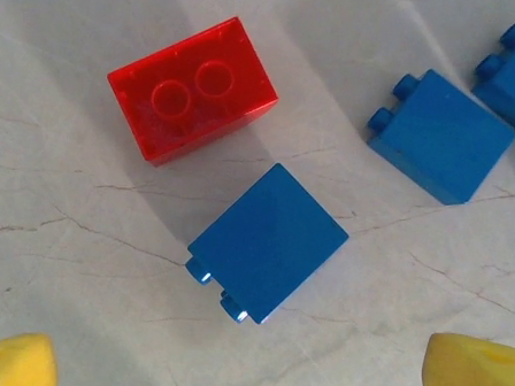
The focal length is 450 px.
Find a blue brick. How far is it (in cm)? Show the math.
Pixel: (261, 249)
Edges: (222, 287), (314, 200)
Apparent size = sqrt((314 - 222)^2 + (287 - 200)^2) = 127 px
Actual size ≈ 3.8 cm
Depth = focal length * actual size / apparent size = 450 * 3.8 / 127 = 13.5 cm
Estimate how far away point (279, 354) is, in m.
0.164
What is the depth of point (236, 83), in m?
0.148
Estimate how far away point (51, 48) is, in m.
0.170
